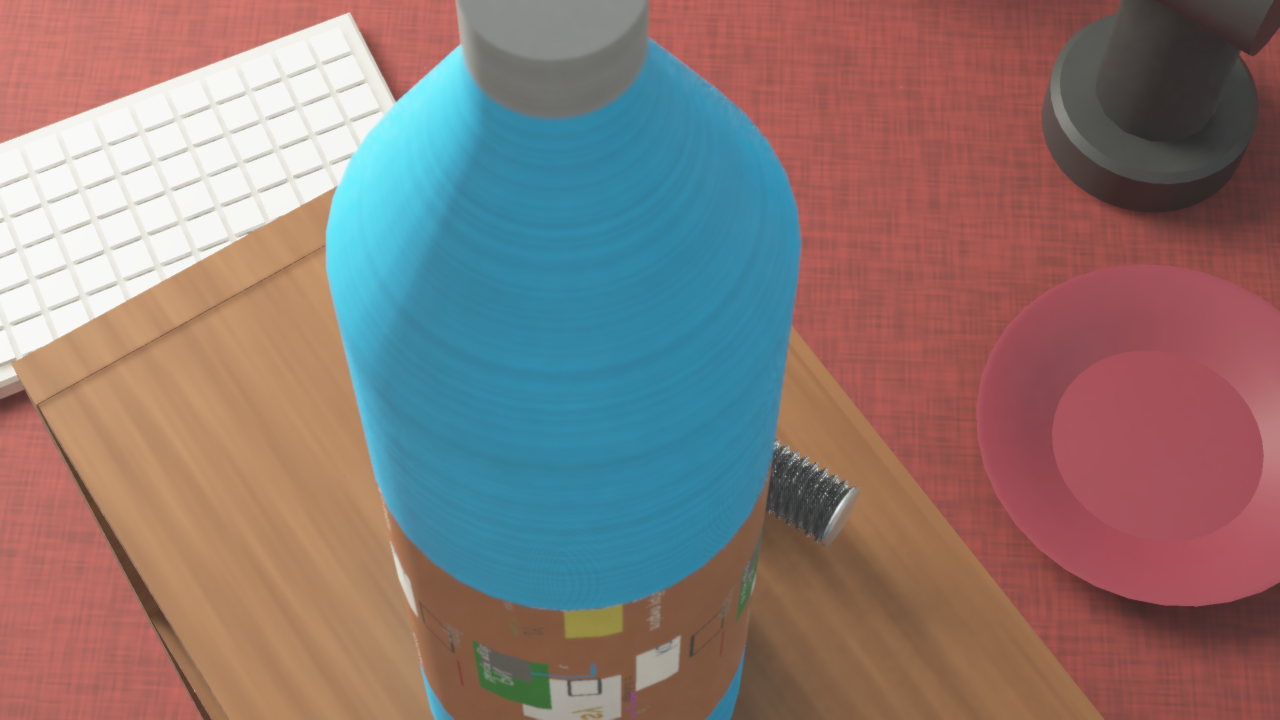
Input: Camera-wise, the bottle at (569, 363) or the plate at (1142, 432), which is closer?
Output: the bottle
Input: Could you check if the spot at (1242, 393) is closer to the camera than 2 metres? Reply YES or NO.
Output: YES
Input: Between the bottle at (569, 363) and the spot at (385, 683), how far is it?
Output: 0.257 metres
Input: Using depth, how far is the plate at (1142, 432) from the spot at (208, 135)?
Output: 0.478 metres
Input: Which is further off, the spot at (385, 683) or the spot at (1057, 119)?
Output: the spot at (1057, 119)
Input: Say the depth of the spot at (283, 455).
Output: 0.648 metres
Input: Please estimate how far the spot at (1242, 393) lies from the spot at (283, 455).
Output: 0.570 metres
